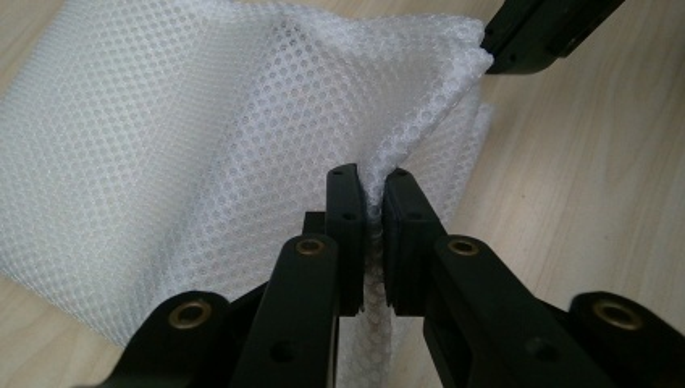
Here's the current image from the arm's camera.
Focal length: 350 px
Q1. Find the distance between the spot at pixel (x=94, y=246) and the camera. A rough figure will do.
A1. 147 millimeters

Q2. From this vantage point, how far off is the spot at pixel (x=47, y=175)? A rough figure will do.
A2. 156 millimeters

Q3. Less than 60 millimeters between the lens and the spot at pixel (x=314, y=70)? (yes/no)
A3. no

Q4. Measure the straight-line distance from the spot at pixel (x=650, y=282) to the spot at pixel (x=94, y=246). A rough figure will do.
A4. 229 millimeters

Q5. In this photo, does the spot at pixel (x=650, y=282) lie less than 60 millimeters from the point the shot was taken from? (yes/no)
A5. no

Q6. Depth check: is the spot at pixel (x=301, y=262) in front of the spot at pixel (x=139, y=231) from the camera's point of view? (yes/no)
A6. yes

Q7. I'd like the distance from the camera to the spot at pixel (x=128, y=126). A rough figure will do.
A7. 164 millimeters

Q8. Estimate the distance that separates the spot at pixel (x=314, y=70) and the spot at pixel (x=47, y=175). A rough figure will do.
A8. 129 millimeters

